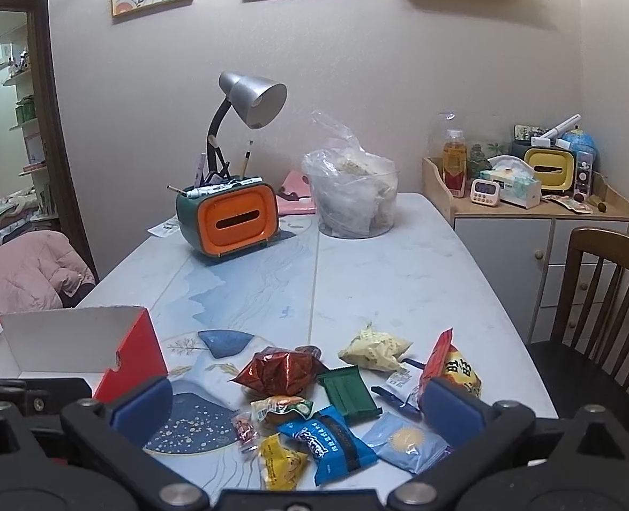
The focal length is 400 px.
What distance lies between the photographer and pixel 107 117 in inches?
46.93

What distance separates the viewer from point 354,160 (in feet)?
2.85

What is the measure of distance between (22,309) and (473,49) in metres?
1.53

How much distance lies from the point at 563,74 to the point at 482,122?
36.5cm

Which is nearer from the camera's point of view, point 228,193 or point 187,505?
point 187,505

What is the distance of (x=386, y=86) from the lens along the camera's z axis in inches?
44.31

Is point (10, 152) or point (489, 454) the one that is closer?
point (489, 454)

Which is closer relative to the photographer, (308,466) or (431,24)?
(308,466)

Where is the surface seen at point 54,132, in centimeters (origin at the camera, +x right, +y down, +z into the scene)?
(-186.4, -93.4, 235.2)

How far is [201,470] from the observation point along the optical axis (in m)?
0.35

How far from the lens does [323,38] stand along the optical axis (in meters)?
1.08

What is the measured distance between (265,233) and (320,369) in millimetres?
453

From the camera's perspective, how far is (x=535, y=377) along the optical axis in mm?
436

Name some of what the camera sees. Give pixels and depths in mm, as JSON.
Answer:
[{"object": "green flat pack", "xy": [350, 392], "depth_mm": 440}, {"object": "crinkled red foil bag", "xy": [280, 370], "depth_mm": 431}, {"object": "cluttered cabinet", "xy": [528, 222], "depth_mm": 917}, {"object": "pale yellow bag", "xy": [375, 349], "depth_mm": 466}, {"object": "small yellow packet", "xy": [282, 461], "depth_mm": 326}, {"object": "blue packet", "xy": [334, 444], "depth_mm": 345}]

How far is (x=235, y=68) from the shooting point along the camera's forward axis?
1.12m

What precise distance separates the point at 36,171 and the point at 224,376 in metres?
3.12

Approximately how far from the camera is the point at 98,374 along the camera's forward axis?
0.50m

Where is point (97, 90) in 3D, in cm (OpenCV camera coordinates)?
(-74.2, -59.0, 115.3)
